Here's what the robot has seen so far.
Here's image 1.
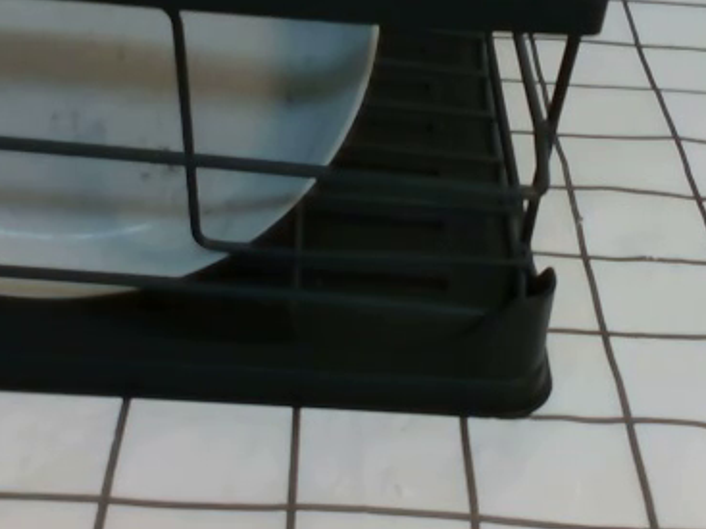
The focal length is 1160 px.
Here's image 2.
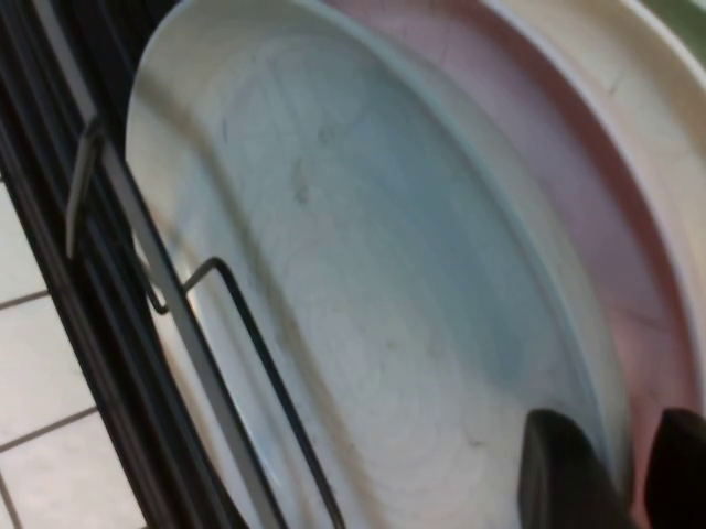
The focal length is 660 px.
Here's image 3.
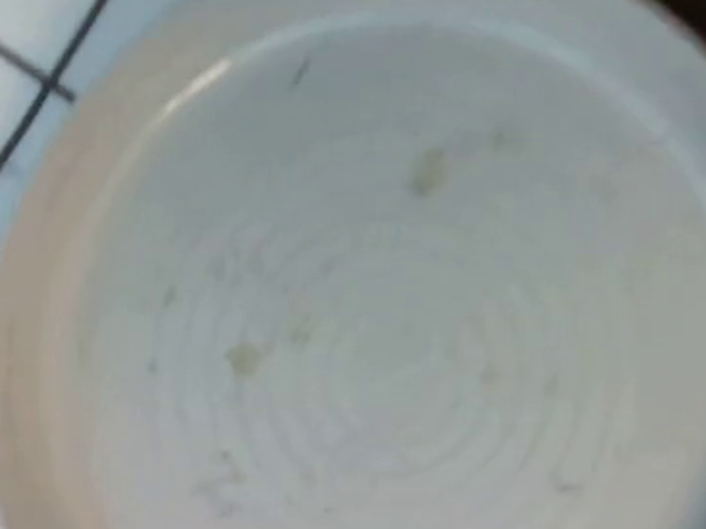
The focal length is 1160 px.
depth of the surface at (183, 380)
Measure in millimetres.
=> 302
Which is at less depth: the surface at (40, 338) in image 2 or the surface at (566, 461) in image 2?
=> surface at (566, 461) in image 2
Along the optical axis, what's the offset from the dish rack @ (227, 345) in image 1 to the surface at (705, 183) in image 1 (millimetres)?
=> 124
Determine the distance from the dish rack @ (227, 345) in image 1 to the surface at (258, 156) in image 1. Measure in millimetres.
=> 58
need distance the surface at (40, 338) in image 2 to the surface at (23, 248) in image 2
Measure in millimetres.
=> 40
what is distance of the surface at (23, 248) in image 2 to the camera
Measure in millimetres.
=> 280
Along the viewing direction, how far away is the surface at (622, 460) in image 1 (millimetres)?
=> 345
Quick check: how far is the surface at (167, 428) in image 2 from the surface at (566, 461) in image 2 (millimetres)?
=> 198
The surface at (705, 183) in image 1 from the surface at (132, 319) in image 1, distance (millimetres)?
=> 245
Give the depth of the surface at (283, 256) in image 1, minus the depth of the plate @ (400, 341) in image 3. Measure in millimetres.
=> 51
